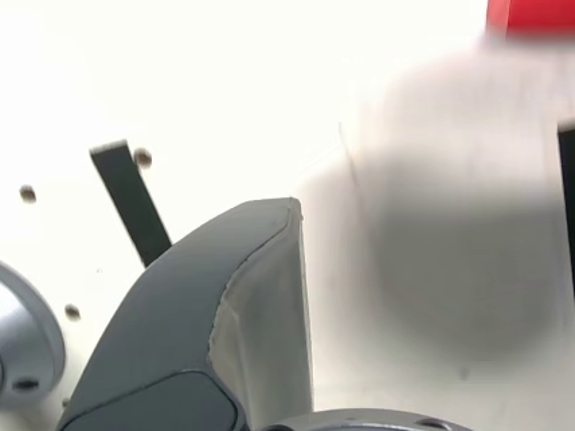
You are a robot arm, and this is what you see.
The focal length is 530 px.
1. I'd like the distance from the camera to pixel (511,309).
232 mm.
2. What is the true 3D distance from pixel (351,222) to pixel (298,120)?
49 mm.
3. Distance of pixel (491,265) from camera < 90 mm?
No.
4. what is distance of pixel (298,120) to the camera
216 mm.
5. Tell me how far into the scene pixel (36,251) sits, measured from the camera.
264 mm.
